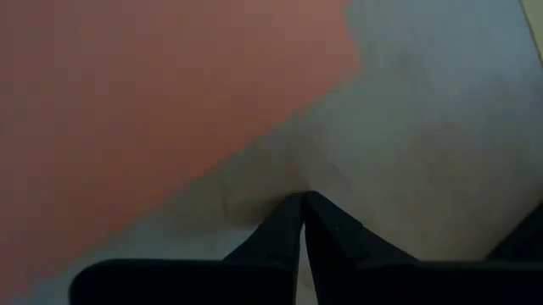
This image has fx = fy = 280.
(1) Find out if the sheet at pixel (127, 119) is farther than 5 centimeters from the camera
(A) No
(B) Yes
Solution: (B)
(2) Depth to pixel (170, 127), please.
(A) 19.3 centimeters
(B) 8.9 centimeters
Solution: (B)
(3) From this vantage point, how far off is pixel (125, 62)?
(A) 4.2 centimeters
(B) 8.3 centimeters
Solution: (B)
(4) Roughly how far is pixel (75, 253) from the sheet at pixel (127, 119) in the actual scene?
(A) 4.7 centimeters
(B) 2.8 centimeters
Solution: (A)
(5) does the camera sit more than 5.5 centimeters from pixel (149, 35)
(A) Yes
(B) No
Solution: (A)
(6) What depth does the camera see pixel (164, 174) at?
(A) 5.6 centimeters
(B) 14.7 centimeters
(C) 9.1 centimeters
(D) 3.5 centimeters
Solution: (C)
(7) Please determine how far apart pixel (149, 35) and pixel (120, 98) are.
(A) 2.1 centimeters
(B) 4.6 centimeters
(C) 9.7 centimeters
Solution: (A)
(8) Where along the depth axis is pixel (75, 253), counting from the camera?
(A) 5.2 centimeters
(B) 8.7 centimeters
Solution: (B)
